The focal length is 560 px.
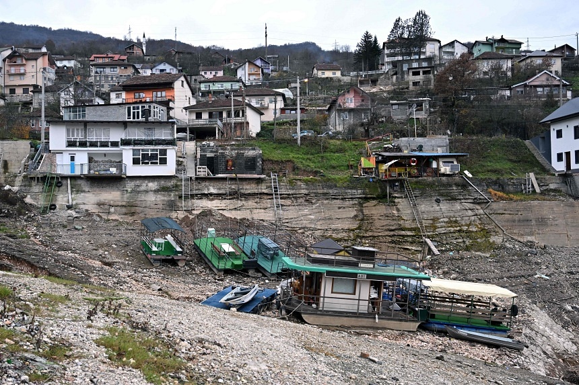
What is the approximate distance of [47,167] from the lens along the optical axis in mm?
42094

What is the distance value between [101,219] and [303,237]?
13.8 meters

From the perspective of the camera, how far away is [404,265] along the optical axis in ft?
92.2

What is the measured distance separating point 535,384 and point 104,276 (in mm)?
17547

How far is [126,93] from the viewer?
58.3 metres

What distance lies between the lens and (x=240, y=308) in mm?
21781

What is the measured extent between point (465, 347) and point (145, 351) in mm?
13174

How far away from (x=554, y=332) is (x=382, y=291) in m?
8.08

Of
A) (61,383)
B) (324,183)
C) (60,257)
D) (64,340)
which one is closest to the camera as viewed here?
(61,383)

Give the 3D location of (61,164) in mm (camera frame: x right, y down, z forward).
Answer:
(-17443, -2164, 42781)

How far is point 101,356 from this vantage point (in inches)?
458

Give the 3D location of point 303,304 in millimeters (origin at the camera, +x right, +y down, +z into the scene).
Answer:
(553, 4507, 22406)

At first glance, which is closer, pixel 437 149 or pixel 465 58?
pixel 437 149

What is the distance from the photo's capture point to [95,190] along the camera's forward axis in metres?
40.2

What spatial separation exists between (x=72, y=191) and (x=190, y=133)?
17.2 metres

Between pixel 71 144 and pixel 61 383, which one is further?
pixel 71 144

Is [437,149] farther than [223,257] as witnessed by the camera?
Yes

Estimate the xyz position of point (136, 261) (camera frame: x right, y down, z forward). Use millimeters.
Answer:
(-8289, 3753, 30250)

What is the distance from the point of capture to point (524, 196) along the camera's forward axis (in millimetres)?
43250

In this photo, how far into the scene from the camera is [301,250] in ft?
119

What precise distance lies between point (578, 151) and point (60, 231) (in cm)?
3949

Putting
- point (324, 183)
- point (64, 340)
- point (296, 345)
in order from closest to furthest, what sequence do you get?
point (64, 340) < point (296, 345) < point (324, 183)

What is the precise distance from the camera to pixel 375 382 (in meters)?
14.2
